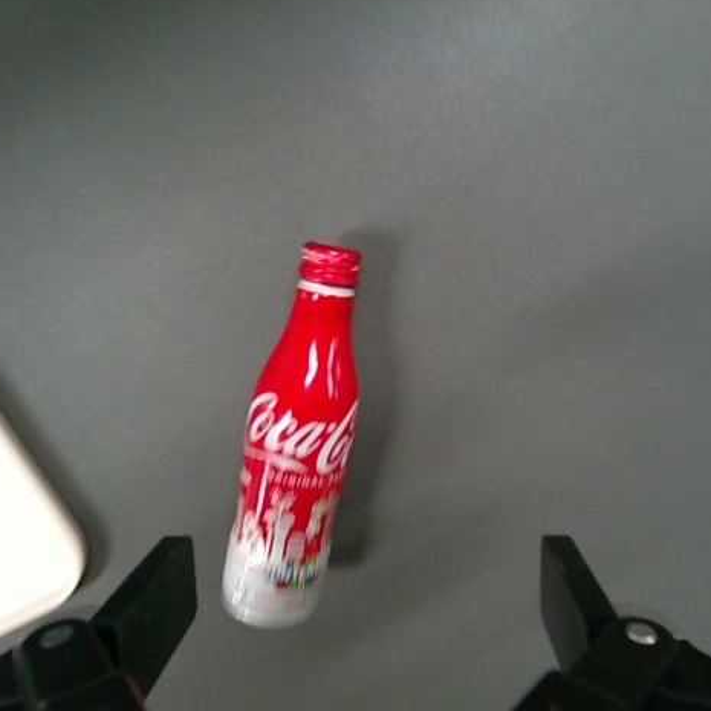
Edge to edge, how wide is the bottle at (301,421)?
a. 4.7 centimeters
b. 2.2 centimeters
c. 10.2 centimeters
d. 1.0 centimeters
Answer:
a. 4.7 centimeters
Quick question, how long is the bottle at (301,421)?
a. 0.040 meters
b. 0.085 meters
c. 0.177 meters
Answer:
c. 0.177 meters
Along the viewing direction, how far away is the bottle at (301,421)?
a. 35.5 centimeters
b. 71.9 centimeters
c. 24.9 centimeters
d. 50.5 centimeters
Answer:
c. 24.9 centimeters
